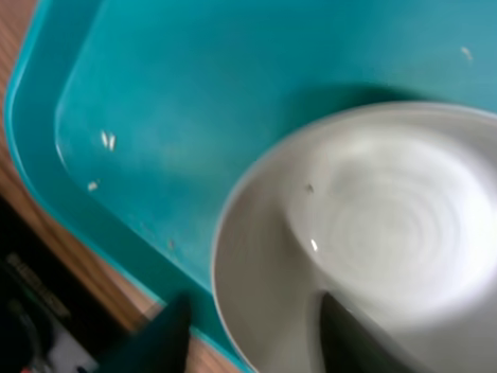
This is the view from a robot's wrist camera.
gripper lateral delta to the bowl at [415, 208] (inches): 2.5 to the right
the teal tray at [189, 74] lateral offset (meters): 0.028 to the left
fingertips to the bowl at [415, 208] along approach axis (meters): 0.045
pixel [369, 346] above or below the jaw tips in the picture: below
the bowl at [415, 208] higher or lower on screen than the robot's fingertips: higher
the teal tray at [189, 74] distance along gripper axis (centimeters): 8.2
